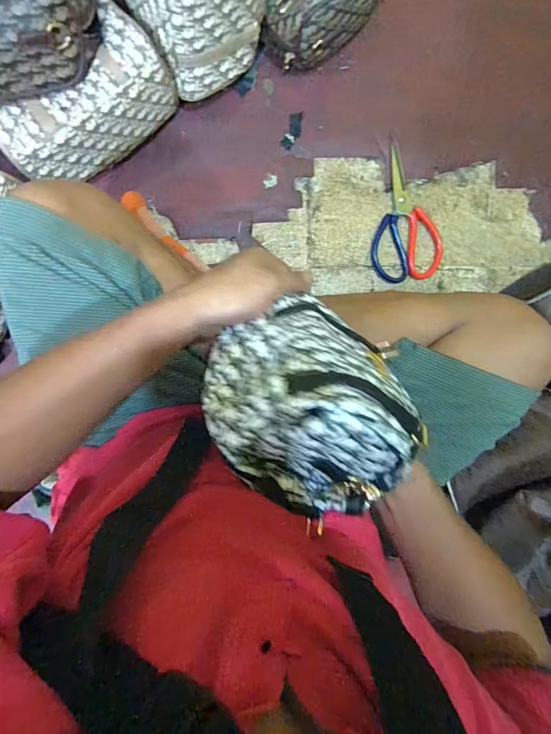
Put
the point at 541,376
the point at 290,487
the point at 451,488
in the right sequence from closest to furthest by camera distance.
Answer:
1. the point at 290,487
2. the point at 541,376
3. the point at 451,488

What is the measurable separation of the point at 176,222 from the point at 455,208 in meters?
0.47

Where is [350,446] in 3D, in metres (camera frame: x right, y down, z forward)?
(0.050, 0.053, 0.256)

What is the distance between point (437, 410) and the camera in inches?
17.84

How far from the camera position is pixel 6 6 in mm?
386

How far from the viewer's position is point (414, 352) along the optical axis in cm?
44.3

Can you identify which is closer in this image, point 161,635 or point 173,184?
point 161,635

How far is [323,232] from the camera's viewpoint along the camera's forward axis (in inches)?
24.41

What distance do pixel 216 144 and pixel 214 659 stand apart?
25.13 inches

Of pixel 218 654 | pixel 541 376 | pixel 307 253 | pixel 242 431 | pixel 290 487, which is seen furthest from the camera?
pixel 307 253

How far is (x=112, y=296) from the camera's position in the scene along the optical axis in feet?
1.26

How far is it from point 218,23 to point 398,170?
12.63 inches

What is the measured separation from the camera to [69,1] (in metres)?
0.40

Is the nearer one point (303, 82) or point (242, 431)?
point (242, 431)

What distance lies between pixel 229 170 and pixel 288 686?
62.4 centimetres

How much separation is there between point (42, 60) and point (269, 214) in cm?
32.2

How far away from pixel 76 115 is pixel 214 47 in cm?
19.8

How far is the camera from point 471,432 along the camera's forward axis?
455mm

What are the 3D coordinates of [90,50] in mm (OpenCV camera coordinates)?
(-218, -374, 452)

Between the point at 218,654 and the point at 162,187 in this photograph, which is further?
the point at 162,187

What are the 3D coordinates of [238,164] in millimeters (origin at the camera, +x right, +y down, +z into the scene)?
(-58, -315, 598)

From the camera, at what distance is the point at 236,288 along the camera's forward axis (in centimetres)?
31.9

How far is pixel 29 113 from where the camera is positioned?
18.00 inches
